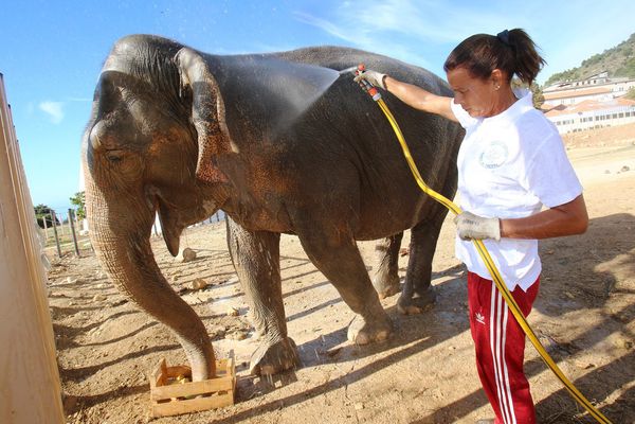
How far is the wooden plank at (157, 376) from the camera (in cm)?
320.6
